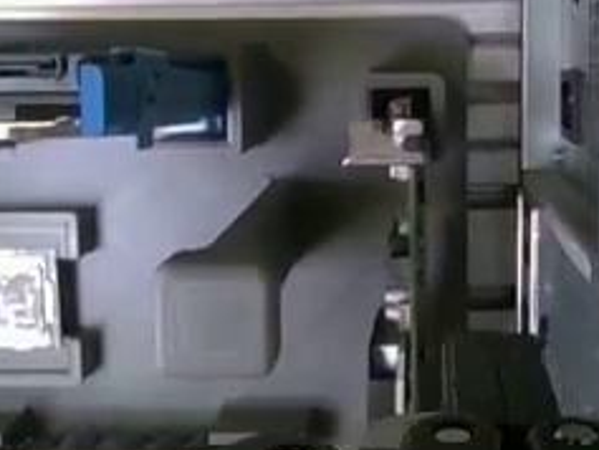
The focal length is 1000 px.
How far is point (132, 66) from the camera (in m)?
0.242
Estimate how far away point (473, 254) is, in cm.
38.3
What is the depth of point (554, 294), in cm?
28.8
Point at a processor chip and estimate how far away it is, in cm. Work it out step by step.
Position in the image: (6, 284)
Opposite edges: (10, 251), (10, 350)
Apparent span = 350 − 251 = 99 px
True span ≈ 3.6 cm
Depth = focal length × true span / apparent span = 1000 × 3.6 / 99 = 36.4 cm
